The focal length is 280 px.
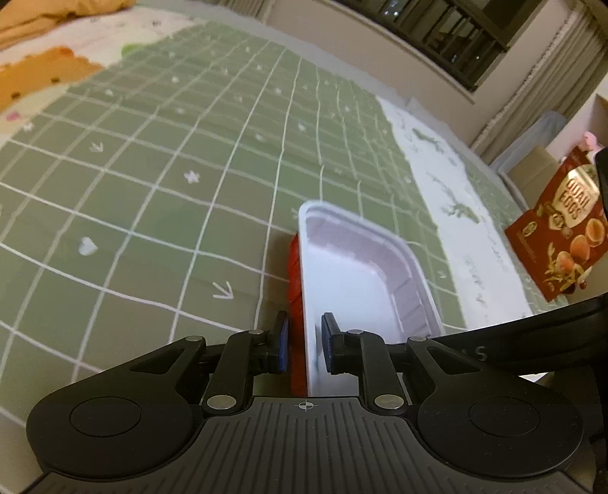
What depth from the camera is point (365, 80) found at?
848 millimetres

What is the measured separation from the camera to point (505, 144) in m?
1.65

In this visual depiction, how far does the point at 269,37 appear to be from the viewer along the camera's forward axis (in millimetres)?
678

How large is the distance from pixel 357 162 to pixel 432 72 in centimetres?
186.0

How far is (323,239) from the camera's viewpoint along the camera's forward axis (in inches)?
8.76

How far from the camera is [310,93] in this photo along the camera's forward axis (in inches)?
19.02

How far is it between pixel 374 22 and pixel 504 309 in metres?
1.95

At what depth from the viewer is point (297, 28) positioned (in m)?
1.48

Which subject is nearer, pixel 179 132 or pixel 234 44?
pixel 179 132

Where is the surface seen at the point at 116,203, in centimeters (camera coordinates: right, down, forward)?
(-13.7, -3.5, 17.5)

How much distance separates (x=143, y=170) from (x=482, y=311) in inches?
16.71

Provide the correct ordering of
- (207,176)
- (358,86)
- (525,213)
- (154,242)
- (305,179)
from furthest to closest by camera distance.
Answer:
1. (358,86)
2. (525,213)
3. (305,179)
4. (207,176)
5. (154,242)

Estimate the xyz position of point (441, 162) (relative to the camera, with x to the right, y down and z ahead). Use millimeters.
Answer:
(348, -226, 637)

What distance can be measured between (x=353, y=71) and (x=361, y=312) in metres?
0.97

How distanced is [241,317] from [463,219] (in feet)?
1.57

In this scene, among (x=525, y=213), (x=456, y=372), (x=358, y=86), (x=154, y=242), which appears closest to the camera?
(x=456, y=372)

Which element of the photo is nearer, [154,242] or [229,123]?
[154,242]

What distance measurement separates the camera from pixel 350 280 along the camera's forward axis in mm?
222

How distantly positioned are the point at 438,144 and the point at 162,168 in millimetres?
772

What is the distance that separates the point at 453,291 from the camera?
0.32 m

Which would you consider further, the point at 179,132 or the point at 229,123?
the point at 229,123

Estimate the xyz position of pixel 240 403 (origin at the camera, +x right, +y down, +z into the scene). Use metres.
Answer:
(-0.015, 0.036, 0.059)

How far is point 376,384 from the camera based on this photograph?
0.07 meters
